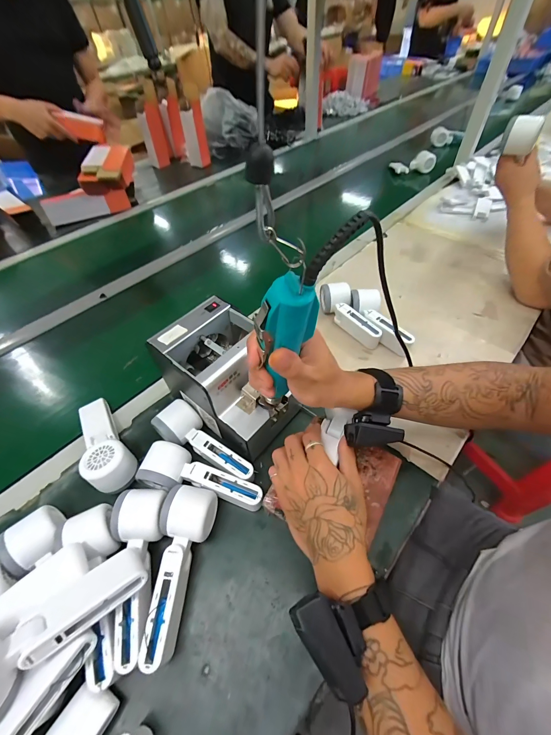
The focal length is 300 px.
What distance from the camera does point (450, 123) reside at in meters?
1.730

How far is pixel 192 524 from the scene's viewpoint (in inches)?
14.10

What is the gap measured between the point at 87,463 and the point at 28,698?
209 mm

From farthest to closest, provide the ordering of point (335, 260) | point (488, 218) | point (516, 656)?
point (488, 218) > point (335, 260) > point (516, 656)

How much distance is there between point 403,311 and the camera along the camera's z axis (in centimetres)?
61.3

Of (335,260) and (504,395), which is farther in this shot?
(335,260)

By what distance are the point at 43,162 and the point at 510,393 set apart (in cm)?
159.9

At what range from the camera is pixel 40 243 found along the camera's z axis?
3.082 ft

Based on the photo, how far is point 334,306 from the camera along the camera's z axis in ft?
1.957

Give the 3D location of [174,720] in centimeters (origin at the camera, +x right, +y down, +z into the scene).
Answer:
(-9.7, 33.9, 28.5)

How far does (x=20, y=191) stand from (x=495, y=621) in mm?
2475

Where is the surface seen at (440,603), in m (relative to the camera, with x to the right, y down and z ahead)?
(0.232, 0.331, 0.417)

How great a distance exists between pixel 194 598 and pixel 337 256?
723 mm

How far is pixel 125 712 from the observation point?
28.8cm

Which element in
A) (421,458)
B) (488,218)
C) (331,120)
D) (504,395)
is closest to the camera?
(504,395)

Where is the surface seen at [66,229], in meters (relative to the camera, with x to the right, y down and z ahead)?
(-0.669, -0.441, 0.948)

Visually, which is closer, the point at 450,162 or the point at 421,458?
the point at 421,458

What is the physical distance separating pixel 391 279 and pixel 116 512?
2.227 feet

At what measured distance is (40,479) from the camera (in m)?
0.429

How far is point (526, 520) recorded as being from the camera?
945mm

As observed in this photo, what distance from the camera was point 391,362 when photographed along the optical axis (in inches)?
21.38

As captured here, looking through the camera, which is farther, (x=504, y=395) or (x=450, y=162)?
(x=450, y=162)

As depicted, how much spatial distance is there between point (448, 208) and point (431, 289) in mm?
388
